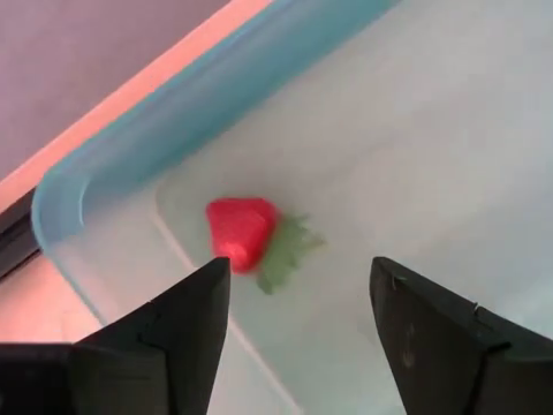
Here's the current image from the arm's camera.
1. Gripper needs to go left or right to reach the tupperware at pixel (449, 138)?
Right
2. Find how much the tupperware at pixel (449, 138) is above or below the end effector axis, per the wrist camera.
3.0 centimeters up
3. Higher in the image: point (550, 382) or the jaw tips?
The jaw tips
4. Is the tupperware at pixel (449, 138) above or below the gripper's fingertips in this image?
Above
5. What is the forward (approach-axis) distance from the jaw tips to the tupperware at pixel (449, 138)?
Approximately 6.9 centimeters
